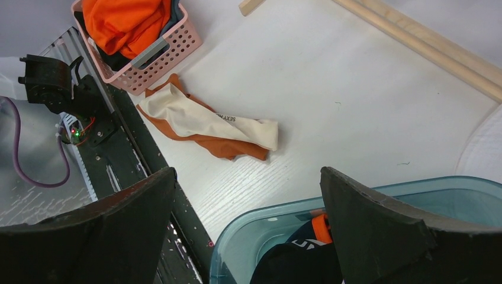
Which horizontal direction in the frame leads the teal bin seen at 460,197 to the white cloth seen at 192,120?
left
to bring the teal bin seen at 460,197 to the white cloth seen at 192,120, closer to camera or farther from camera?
farther
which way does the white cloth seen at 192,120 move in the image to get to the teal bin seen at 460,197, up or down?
down
